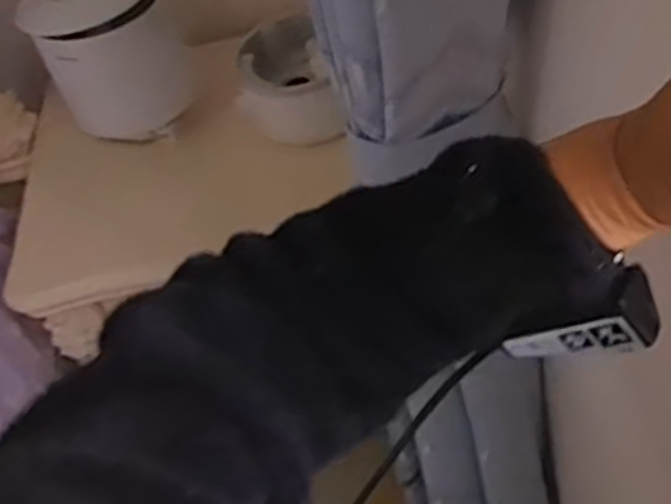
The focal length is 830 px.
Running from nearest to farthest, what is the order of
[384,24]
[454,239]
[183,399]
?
[183,399] < [454,239] < [384,24]

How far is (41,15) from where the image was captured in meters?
1.12

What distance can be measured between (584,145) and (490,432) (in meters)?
0.86

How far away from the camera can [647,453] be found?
4.391 feet

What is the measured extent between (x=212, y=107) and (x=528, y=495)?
0.74 metres

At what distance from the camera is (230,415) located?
1.004 feet

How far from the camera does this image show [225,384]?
306 mm

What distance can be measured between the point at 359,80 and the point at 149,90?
2.134 ft

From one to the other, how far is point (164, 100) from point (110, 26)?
15.9 centimetres

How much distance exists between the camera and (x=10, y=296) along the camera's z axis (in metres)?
1.25

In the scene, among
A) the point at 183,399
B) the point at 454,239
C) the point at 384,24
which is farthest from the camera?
the point at 384,24

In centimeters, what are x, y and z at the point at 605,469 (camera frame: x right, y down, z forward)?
(45.0, 35.4, 138.4)

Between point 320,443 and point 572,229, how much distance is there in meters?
0.15

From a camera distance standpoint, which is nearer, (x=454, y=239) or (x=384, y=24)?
(x=454, y=239)

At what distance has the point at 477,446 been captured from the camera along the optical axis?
1126 millimetres

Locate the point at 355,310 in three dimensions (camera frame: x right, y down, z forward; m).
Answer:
(0.010, 0.023, 0.361)

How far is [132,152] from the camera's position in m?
1.33

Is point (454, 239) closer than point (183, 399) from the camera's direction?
No

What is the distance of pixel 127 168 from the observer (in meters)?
1.32

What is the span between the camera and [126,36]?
1158 millimetres

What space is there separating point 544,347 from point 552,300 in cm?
5.3

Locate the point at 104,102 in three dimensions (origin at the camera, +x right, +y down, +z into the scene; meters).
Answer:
(-0.328, -0.222, 1.238)

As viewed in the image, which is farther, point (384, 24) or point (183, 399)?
point (384, 24)
